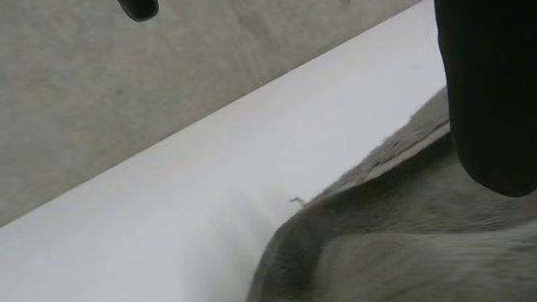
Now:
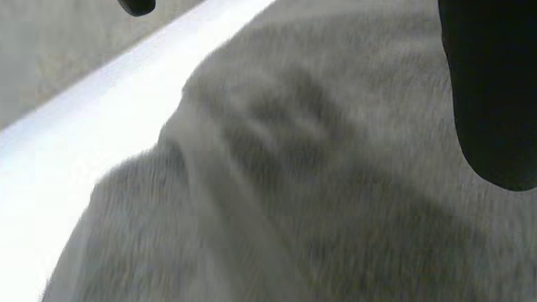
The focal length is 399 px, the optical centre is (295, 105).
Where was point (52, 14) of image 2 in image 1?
[92, 101]
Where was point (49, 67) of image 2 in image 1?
[80, 153]
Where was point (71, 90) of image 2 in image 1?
[99, 180]
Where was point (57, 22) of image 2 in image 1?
[96, 109]
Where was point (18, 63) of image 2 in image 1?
[50, 147]
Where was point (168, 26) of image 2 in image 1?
[207, 120]
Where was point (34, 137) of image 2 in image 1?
[55, 236]
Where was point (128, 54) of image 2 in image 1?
[162, 145]
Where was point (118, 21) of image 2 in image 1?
[157, 111]
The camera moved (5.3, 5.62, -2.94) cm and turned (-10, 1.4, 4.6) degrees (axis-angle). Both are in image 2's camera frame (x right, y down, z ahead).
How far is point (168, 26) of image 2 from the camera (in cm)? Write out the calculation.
Same point in image 1: (207, 120)
Lens distortion: small
Without the rotation = (207, 120) rotated by (10, -1.4, -4.6) degrees = (195, 58)
Parallax in y = 58 - 26 = 32 px
Pixels from centre = 58 - 105 = -47 px
Depth = (focal length × move down - pixels from centre × move ahead) / parallax = (399 × 5.62 - (-47) × (-2.94)) / 32 = (2242.38 - 138.18) / 32 = 2104.2 / 32 = 65.8 cm
